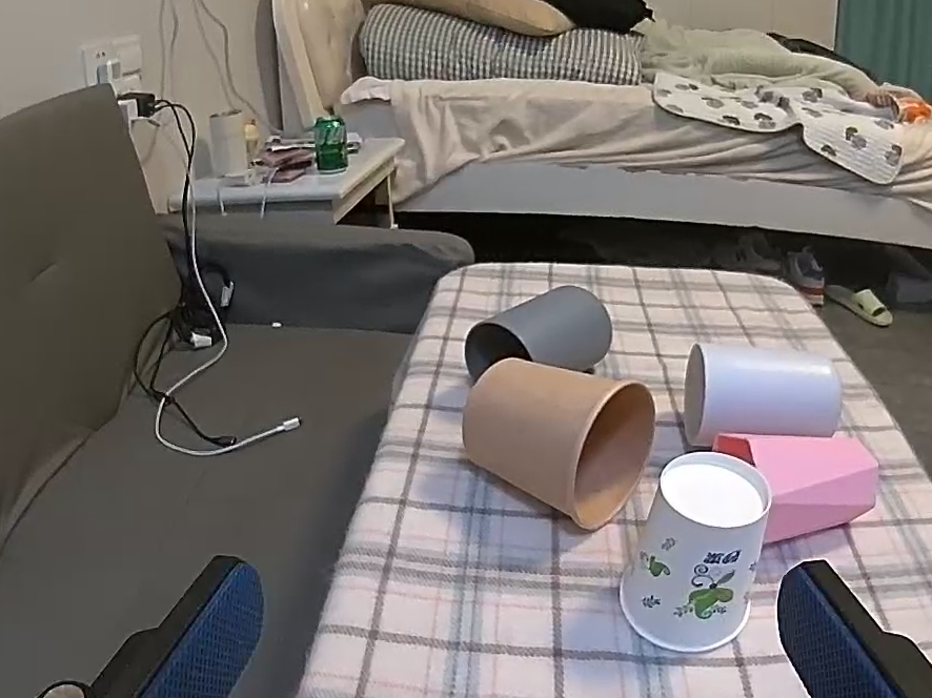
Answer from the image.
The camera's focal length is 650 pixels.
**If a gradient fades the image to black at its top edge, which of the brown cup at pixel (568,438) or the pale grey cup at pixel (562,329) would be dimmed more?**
The pale grey cup.

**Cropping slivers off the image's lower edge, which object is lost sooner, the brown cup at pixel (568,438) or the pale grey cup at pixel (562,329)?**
The brown cup.

